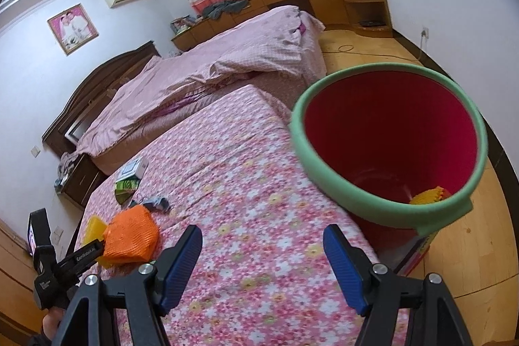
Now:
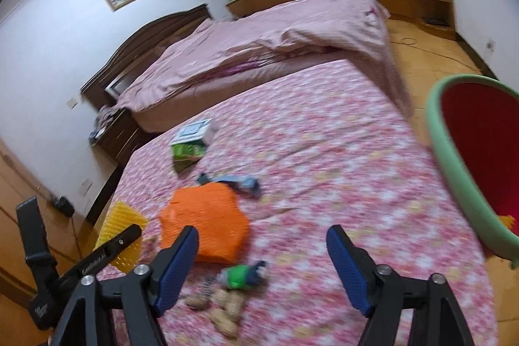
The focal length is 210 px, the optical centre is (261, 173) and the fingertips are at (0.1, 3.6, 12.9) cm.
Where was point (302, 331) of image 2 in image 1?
[194, 306]
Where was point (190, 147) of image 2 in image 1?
[128, 182]
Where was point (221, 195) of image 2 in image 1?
[140, 213]
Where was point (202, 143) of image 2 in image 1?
[136, 178]
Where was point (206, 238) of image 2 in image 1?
[130, 243]
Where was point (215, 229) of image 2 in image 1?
[135, 236]
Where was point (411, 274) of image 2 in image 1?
[274, 253]
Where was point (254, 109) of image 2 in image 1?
[173, 143]
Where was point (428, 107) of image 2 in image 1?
[294, 111]
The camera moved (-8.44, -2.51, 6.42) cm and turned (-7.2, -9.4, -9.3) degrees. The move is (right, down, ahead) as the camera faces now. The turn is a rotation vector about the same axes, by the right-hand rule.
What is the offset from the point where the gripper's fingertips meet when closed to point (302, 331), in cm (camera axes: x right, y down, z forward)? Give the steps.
Same point in image 1: (194, 306)
Lens distortion: too large to triangulate
Depth ≈ 12.3 cm
Right of the camera ≈ 3.1 cm
Down from the camera ≈ 12.1 cm
From the fingertips = (right, down, depth) − fingertips = (3.1, 12.1, 12.3) − (0.1, 3.6, 12.9) = (3.0, 8.5, -0.6) cm
Between the fingers? no
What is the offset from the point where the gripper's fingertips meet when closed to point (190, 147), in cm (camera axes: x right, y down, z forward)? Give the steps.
Same point in image 1: (128, 182)
Lens distortion: too large to triangulate
Depth ≈ 33.7 cm
Right of the camera ≈ -11.9 cm
Down from the camera ≈ -4.4 cm
From the fingertips = (right, down, depth) − fingertips = (-11.9, -4.4, 33.7) − (0.1, 3.6, 12.9) = (-12.0, -8.0, 20.8) cm
Between the fingers? no
